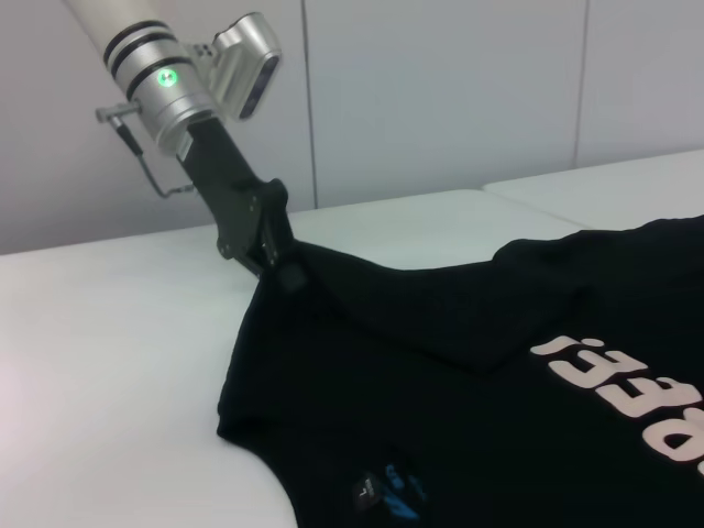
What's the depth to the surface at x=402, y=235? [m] Looks like 0.707 meters.
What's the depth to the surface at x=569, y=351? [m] Looks like 0.437 meters.
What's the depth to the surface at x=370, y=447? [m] Looks like 0.347 meters.
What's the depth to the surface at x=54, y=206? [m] Looks like 0.790 meters.
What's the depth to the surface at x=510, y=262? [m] Looks like 0.564 meters.
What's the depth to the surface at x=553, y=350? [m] Looks like 0.440 meters.
